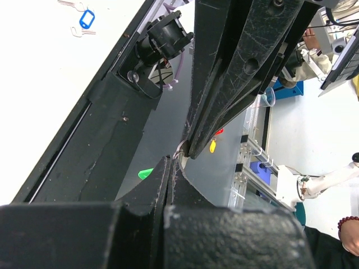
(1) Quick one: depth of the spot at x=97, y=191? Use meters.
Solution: 0.42
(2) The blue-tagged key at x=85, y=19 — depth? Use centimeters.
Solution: 46
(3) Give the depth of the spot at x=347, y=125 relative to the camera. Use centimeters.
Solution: 205
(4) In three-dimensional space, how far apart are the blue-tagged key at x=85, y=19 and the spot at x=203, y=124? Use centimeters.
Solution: 44
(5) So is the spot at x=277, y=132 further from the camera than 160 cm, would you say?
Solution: Yes.
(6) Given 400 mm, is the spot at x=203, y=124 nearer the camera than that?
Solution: Yes.
